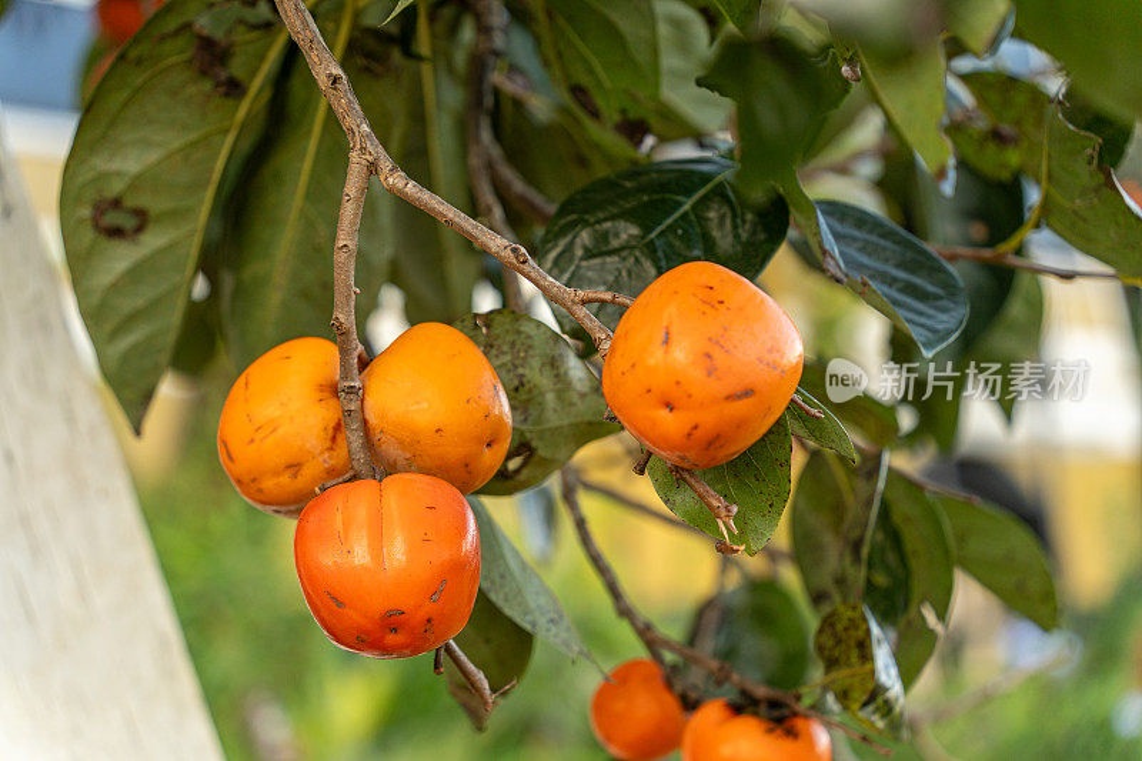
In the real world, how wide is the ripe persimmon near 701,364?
About 6.7 centimetres.
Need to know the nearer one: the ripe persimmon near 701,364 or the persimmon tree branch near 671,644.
The ripe persimmon.
